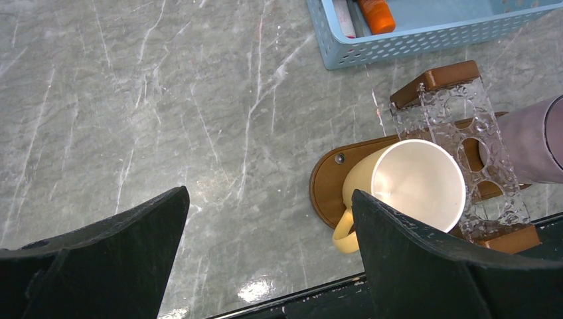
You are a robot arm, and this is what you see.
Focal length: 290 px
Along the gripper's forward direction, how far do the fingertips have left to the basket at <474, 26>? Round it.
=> That'd be 24 centimeters.
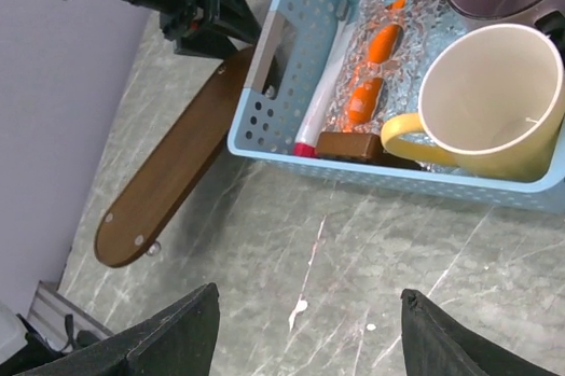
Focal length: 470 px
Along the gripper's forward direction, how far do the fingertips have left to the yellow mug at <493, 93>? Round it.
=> That'd be 20 centimeters.
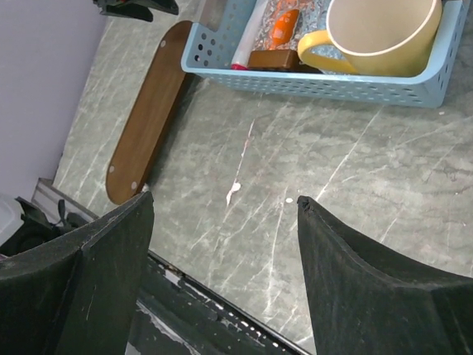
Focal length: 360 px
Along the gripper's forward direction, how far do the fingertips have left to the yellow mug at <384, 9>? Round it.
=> That'd be 22 centimeters.
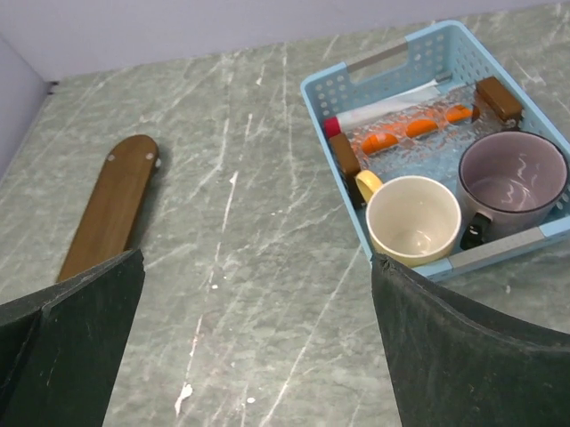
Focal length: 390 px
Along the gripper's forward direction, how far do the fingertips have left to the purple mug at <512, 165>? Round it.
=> That'd be 21 centimeters.
